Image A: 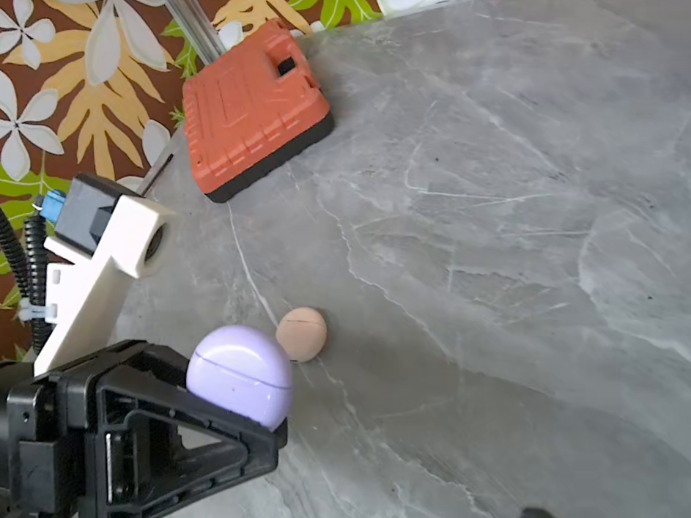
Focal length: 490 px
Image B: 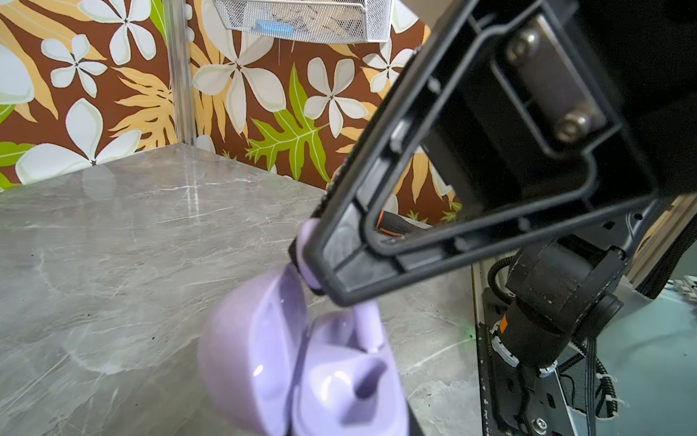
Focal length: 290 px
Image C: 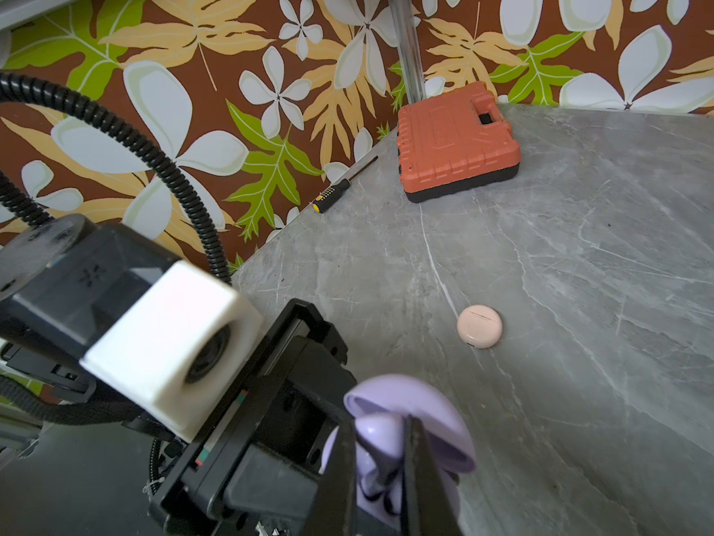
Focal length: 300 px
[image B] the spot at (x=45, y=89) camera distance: 48 centimetres
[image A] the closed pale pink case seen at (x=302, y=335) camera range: 44 centimetres
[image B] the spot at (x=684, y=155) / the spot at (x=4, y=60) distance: 71 centimetres
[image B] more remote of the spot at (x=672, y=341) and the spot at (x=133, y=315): the spot at (x=672, y=341)
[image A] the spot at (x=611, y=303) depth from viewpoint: 38 centimetres
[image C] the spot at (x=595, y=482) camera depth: 24 centimetres
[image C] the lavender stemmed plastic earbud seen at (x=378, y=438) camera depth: 9 centimetres
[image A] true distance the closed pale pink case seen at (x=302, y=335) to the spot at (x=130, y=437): 25 centimetres
